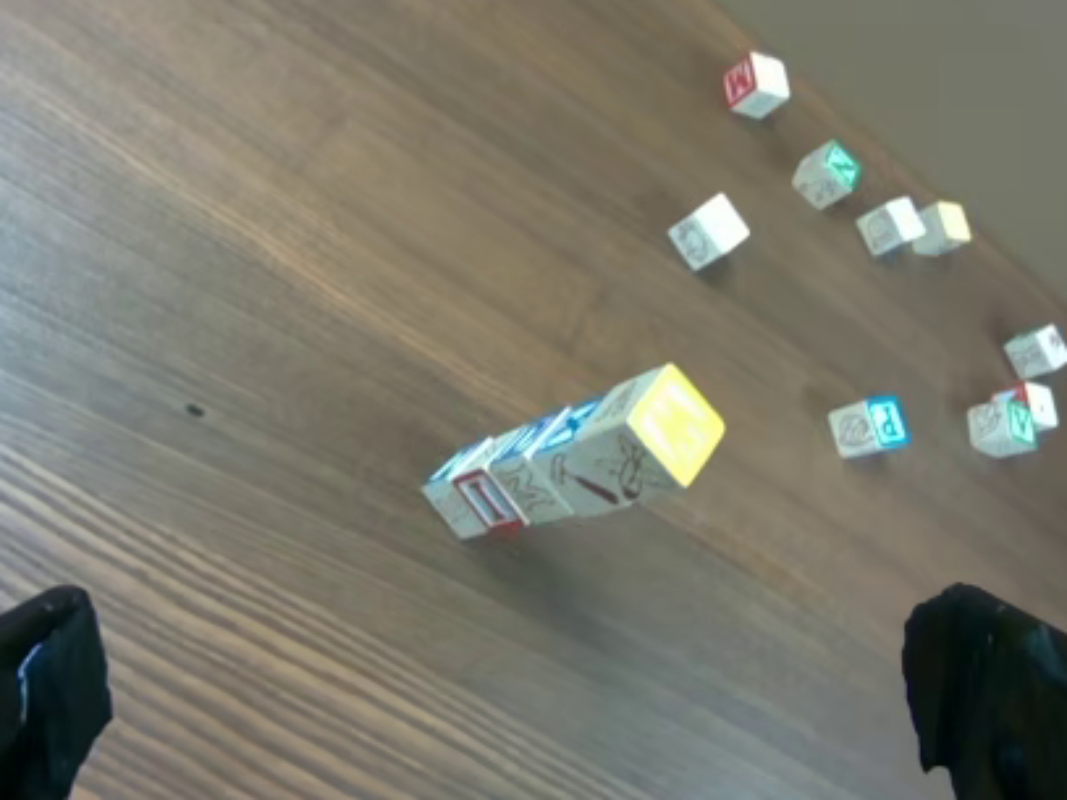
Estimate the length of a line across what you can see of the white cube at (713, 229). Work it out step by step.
Real span ≈ 3.9 cm
Endpoints: (681, 254), (736, 213)
Apparent span = √((736 − 681)² + (254 − 213)²) = 69 px
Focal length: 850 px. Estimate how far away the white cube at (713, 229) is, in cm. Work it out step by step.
Depth = focal length × real span ÷ apparent span = 850 × 3.9 ÷ 69 = 48.0 cm
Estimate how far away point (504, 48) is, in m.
0.499
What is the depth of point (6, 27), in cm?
35.7
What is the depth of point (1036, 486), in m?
0.617
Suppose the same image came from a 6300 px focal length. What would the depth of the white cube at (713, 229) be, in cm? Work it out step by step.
Depth = focal length × real span ÷ apparent span = 6300 × 3.9 ÷ 69 = 356.1 cm
